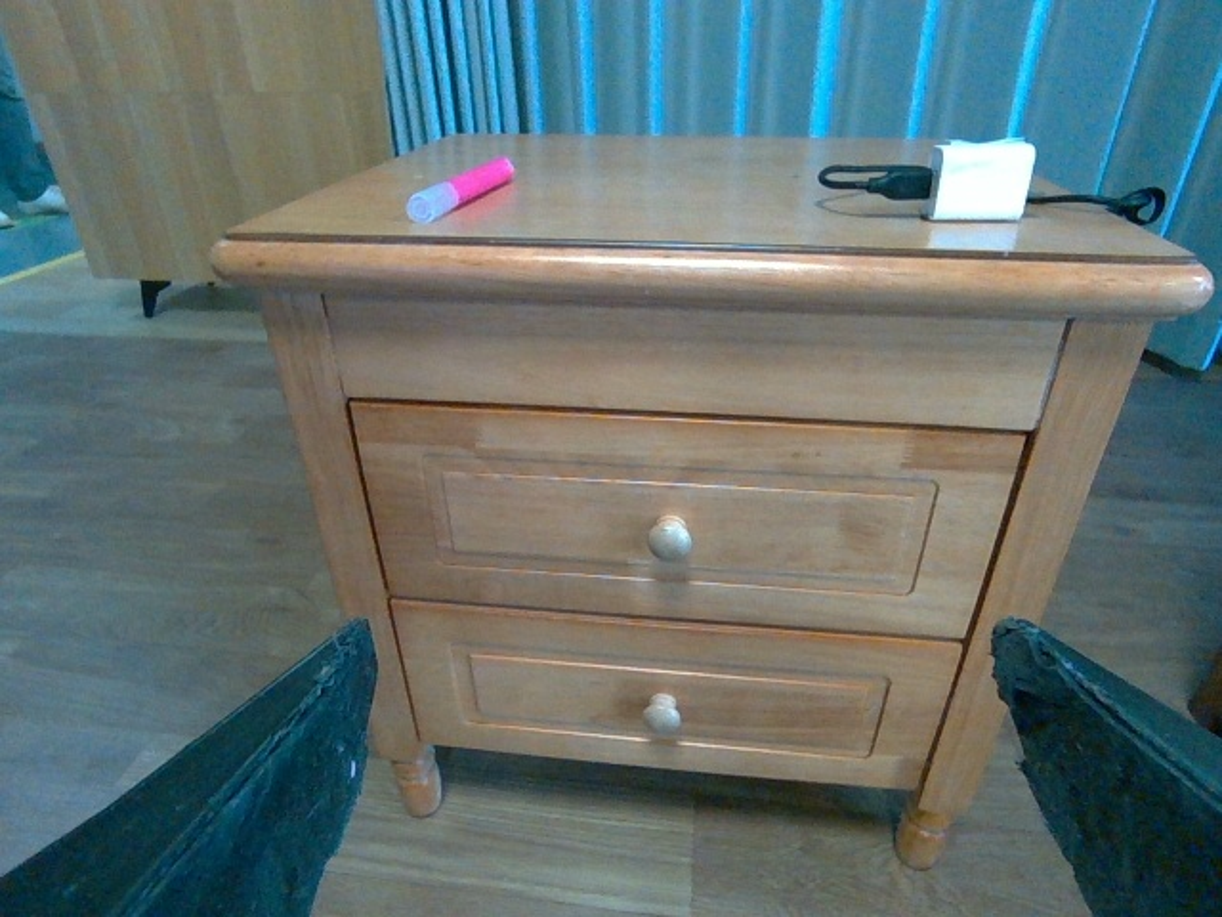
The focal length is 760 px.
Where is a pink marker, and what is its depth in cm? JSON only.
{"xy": [434, 201], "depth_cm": 41.4}
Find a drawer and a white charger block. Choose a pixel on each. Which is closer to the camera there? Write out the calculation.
Drawer: pixel (799, 705), depth ≈ 52.2 cm
White charger block: pixel (982, 180), depth ≈ 39.8 cm
Depths: 39.8 < 52.2
Closer to the camera: white charger block
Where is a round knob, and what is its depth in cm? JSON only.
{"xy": [669, 535], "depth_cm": 43.7}
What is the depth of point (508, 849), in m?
0.636
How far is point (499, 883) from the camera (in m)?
0.610
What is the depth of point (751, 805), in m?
0.669
